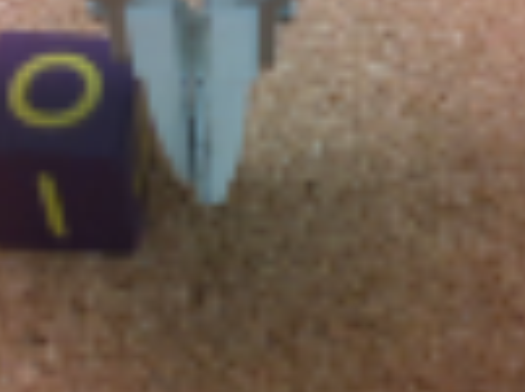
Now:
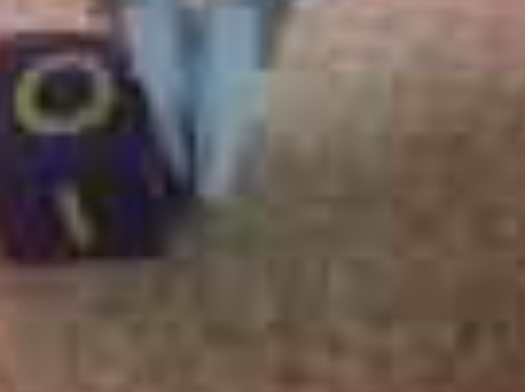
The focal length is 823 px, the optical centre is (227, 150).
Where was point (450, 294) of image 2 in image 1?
[189, 256]
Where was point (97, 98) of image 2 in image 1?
moved
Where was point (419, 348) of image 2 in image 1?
[152, 304]
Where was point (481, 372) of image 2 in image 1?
[204, 322]
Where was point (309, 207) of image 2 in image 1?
hidden
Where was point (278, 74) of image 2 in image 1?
hidden
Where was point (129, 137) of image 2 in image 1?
moved
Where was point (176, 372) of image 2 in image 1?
out of view
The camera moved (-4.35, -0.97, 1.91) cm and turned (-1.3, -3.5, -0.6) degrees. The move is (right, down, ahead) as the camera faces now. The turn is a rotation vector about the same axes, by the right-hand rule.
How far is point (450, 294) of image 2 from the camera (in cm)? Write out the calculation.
In image 1: (189, 256)
Lens distortion: small
With the camera's turn undone = (189, 256) rotated by (1.3, 3.5, 0.6) degrees = (238, 237)
Shift in x = 238 − 450 = -212 px
Pixels from centre = 238 − 227 = 11 px
Depth = (focal length × move right − pixels from centre × move ahead) / shift = (823 × (-4.35) − 11 × 1.91) / (-212) = (-3580.05 − 21.01) / (-212) = -3601.06 / (-212) = 17.0 cm
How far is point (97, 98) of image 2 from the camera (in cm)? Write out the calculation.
In image 1: it moved, so can't triangulate
Depth ≈ 16.7 cm
